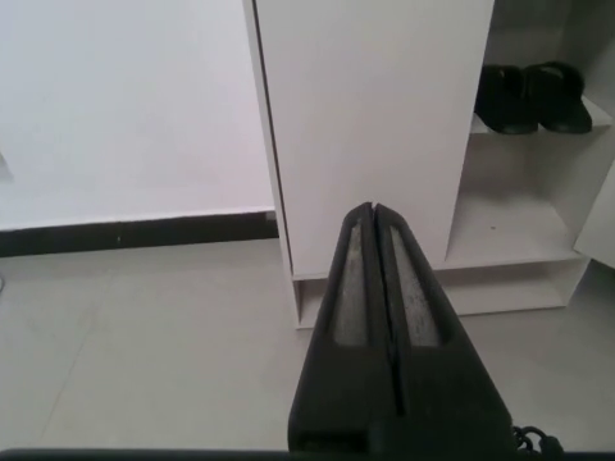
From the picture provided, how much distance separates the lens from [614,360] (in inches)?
22.78

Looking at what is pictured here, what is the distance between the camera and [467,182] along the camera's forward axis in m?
0.687

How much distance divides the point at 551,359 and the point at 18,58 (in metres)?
0.872

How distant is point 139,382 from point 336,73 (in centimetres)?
49.9

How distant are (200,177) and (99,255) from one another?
253 millimetres

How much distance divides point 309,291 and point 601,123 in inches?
18.54

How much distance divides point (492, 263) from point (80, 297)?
66.4cm

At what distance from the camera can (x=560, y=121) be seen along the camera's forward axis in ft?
1.529

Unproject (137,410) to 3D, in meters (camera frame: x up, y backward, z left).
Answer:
(-0.244, -0.580, 0.230)

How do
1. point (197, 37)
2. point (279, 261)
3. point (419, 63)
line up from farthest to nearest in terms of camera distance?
point (279, 261), point (197, 37), point (419, 63)

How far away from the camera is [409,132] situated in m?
0.440

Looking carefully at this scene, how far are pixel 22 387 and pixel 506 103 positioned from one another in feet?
2.493

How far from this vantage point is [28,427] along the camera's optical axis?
22.66 inches

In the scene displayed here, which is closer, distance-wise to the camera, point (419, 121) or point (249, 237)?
point (419, 121)

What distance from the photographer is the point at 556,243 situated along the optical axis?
575mm

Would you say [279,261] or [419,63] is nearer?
[419,63]

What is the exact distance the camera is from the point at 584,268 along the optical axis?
57.9 centimetres

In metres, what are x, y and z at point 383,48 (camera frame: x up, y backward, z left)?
(0.168, -0.385, -0.070)

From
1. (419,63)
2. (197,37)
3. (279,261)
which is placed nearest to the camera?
(419,63)

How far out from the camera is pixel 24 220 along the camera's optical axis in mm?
777

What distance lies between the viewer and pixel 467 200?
25.85 inches

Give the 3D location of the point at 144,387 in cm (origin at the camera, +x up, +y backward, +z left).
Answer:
(-22.2, -60.5, 23.0)
